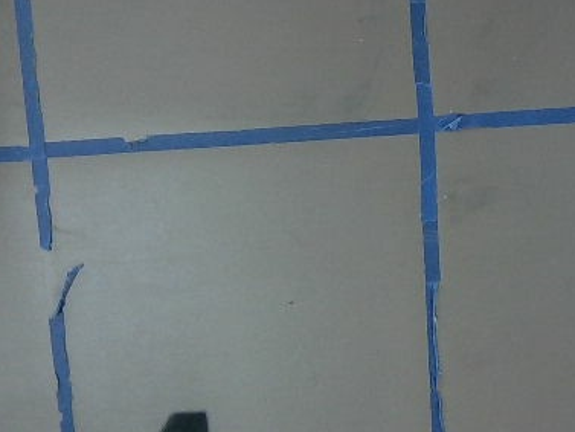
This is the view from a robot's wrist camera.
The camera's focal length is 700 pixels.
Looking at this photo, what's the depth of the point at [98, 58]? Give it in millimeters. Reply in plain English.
450 mm, roughly.
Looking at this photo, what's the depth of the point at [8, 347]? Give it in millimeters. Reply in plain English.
493 mm, roughly.
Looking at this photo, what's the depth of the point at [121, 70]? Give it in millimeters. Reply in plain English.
450 mm, roughly.
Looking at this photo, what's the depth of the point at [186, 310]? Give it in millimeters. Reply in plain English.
476 mm, roughly.
